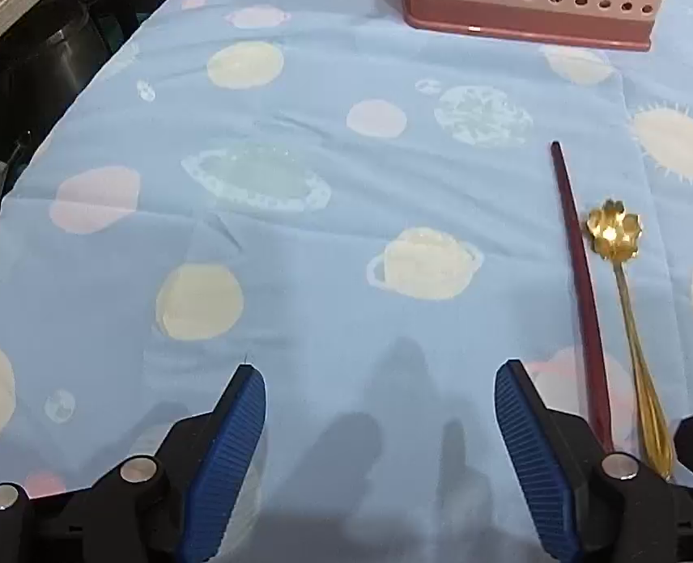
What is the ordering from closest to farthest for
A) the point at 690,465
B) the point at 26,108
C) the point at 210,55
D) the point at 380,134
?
the point at 690,465, the point at 380,134, the point at 210,55, the point at 26,108

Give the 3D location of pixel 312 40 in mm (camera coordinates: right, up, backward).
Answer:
(-23, 147, -280)

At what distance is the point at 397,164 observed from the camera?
222 millimetres

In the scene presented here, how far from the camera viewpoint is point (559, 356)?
0.171 meters

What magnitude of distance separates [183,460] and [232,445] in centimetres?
1.6

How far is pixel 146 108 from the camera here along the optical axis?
0.813ft

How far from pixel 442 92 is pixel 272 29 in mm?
122

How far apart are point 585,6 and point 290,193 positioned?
0.768 feet

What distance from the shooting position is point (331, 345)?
0.176m

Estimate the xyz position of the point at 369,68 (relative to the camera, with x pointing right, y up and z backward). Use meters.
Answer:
(0.012, 0.120, -0.262)

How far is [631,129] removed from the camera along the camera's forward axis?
0.236 meters

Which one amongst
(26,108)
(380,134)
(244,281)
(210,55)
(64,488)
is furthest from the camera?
(26,108)

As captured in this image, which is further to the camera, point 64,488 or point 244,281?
point 244,281

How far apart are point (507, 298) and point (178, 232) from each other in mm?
137

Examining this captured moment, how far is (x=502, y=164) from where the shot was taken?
22.2 cm

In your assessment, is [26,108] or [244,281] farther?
[26,108]

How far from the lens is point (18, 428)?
0.156 metres

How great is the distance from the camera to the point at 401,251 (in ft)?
0.645

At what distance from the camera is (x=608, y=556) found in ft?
0.206

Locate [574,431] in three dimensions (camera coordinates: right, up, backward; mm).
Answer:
(45, -31, -90)

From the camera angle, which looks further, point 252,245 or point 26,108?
point 26,108

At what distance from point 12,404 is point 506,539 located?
0.608ft
